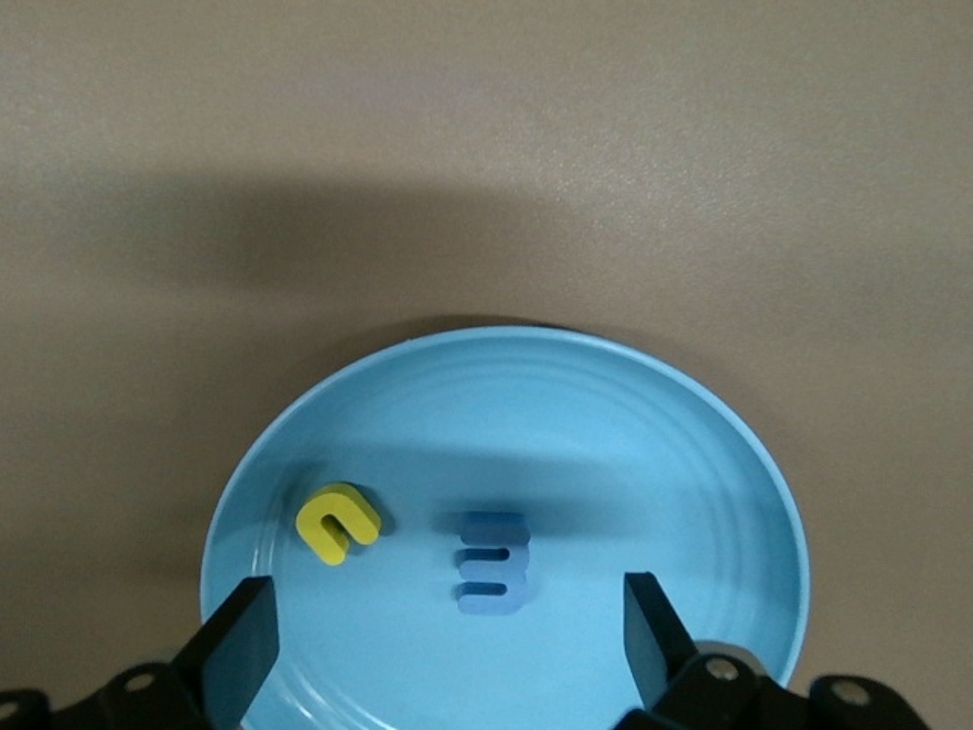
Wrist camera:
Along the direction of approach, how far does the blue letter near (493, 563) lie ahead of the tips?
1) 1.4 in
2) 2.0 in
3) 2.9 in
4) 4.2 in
1

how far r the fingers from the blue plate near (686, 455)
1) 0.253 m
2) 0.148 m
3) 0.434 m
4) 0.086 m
4

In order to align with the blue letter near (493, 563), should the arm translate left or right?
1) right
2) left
1

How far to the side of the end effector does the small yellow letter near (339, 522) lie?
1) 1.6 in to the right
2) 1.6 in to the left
2

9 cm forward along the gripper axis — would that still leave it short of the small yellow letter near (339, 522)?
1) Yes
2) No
2

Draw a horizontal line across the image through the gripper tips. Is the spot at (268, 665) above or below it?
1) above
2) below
2

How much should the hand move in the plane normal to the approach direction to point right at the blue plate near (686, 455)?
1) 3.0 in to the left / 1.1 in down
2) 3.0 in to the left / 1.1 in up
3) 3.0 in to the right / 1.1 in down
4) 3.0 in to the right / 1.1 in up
4

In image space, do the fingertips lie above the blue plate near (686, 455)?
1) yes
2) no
2

